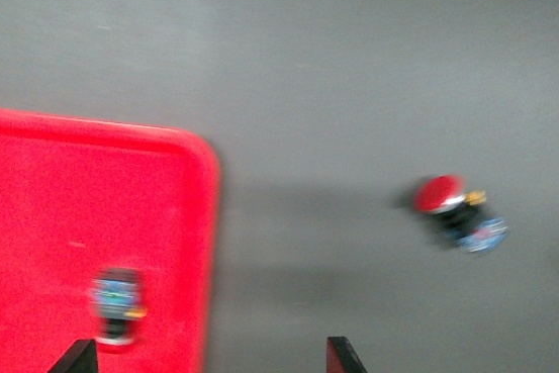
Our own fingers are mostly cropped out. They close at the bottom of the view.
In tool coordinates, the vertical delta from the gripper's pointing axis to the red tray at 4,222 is 1.5 in up.
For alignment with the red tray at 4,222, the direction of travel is left.
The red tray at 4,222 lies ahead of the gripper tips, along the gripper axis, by 7.8 in.
